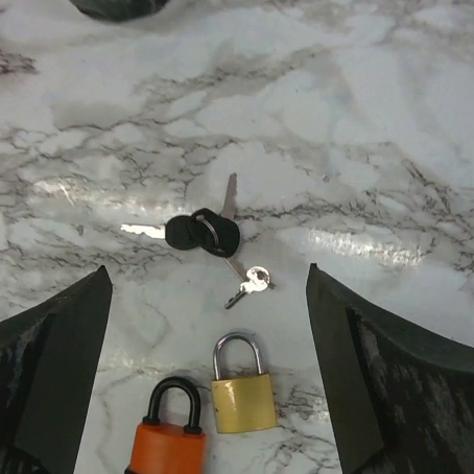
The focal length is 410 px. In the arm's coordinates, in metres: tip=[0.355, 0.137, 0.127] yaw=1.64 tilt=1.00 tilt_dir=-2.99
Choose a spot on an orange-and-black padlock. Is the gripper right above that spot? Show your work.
Orange-and-black padlock: at (169, 445)
Spot straight below the gripper: (238, 277)
Gap right in the picture ≈ -0.041 m
Gap up in the picture ≈ -0.097 m
Picture right, in the arm's axes = (cos(yaw), sin(yaw)) = (cos(1.64), sin(1.64)) = (-0.069, 0.998)
Picture up, in the arm's axes = (-sin(yaw), cos(yaw)) = (-0.998, -0.069)
Move = gap right · picture right + gap up · picture up = -0.041 · (-0.069, 0.998) + (-0.097) · (-0.998, -0.069) = (0.100, -0.034) m
Goal = tip + move = (0.355, 0.137) + (0.100, -0.034) = (0.455, 0.103) m
Distance to move = √(0.100² + (-0.034)²) = 0.106 m
Lined up (within 0.02 m)? 0.106 ≥ 0.02, so no
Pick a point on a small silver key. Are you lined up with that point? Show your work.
Small silver key: at (253, 281)
Spot straight below the gripper: (238, 277)
Gap right in the picture ≈ 0.009 m
Gap up in the picture ≈ -0.003 m
Picture right, in the arm's axes = (cos(yaw), sin(yaw)) = (cos(1.64), sin(1.64)) = (-0.069, 0.998)
Picture up, in the arm's axes = (-sin(yaw), cos(yaw)) = (-0.998, -0.069)
Move = gap right · picture right + gap up · picture up = 0.009 · (-0.069, 0.998) + (-0.003) · (-0.998, -0.069) = (0.002, 0.009) m
Goal = tip + move = (0.355, 0.137) + (0.002, 0.009) = (0.357, 0.146) m
Distance to move = √(0.002² + 0.009²) = 0.009 m
Lined up (within 0.02 m)? 0.009 < 0.02, so yes
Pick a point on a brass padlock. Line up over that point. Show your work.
Brass padlock: at (242, 401)
Spot straight below the gripper: (238, 277)
Gap right in the picture ≈ 0.002 m
Gap up in the picture ≈ -0.073 m
Picture right, in the arm's axes = (cos(yaw), sin(yaw)) = (cos(1.64), sin(1.64)) = (-0.069, 0.998)
Picture up, in the arm's axes = (-sin(yaw), cos(yaw)) = (-0.998, -0.069)
Move = gap right · picture right + gap up · picture up = 0.002 · (-0.069, 0.998) + (-0.073) · (-0.998, -0.069) = (0.073, 0.007) m
Goal = tip + move = (0.355, 0.137) + (0.073, 0.007) = (0.428, 0.144) m
Distance to move = √(0.073² + 0.007²) = 0.073 m
Already lined up (within 0.02 m)? 0.073 ≥ 0.02, so no
